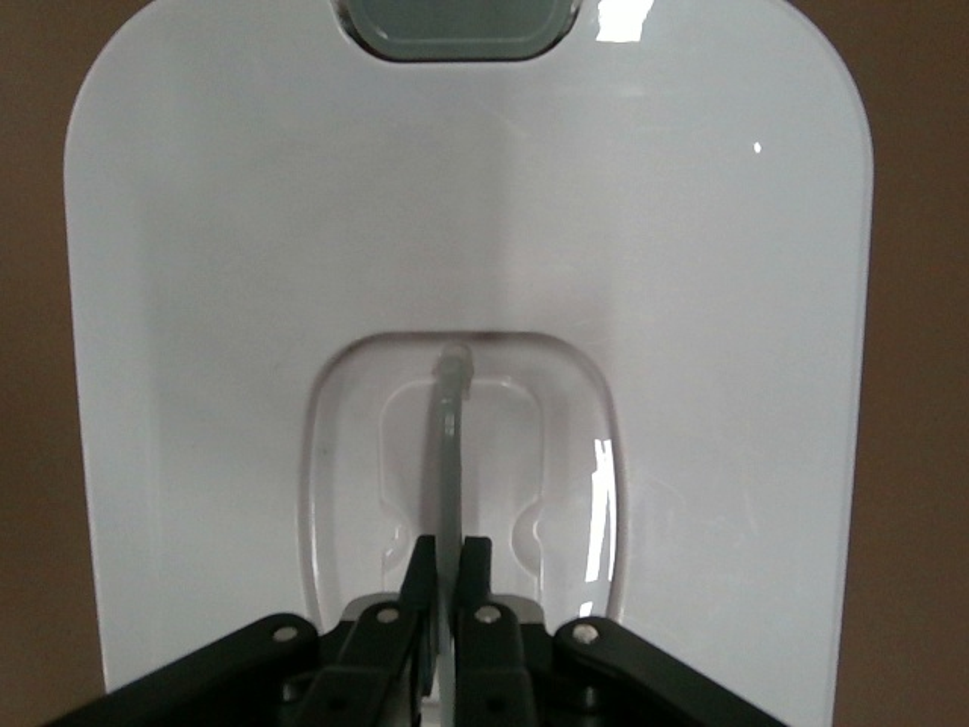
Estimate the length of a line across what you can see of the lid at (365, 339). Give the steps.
True span ≈ 23.6 cm
Opposite edges: (73, 323), (860, 367)
Span in pixels = √((860 - 73)² + (367 - 323)²) = 788 px
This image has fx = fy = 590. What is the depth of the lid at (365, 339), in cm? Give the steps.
Distance from the camera = focal length × true span / span in pixels = 590 × 23.6 / 788 = 17.7 cm
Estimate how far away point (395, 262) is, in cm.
17.0
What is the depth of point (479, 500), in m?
0.179
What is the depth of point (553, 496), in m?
0.179
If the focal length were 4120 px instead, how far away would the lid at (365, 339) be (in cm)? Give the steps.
Distance from the camera = focal length × true span / span in pixels = 4120 × 23.6 / 788 = 123.4 cm
